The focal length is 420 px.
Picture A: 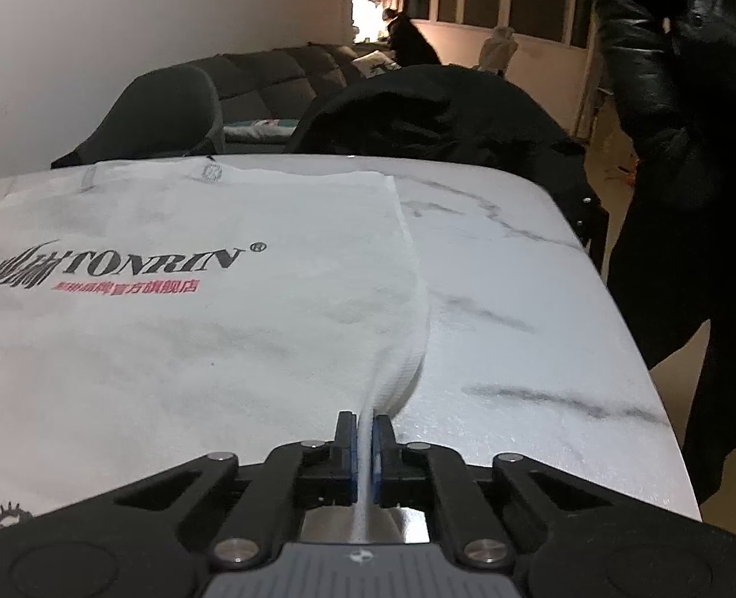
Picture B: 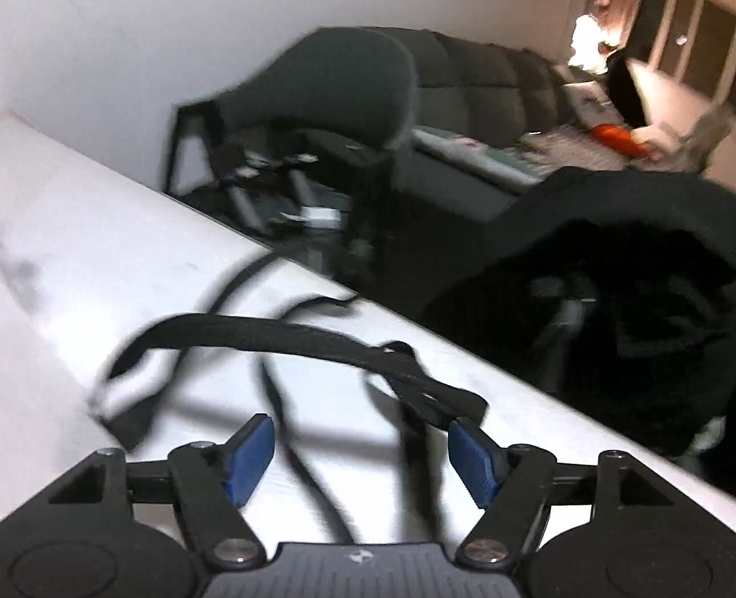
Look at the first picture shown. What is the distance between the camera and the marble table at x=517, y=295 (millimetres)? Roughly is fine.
258 millimetres

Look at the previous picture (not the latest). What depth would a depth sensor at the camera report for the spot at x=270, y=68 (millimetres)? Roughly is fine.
1814 millimetres

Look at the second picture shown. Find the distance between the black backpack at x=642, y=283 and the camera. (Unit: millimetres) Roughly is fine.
407 millimetres

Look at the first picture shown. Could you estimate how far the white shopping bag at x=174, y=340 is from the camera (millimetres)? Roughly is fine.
181 millimetres

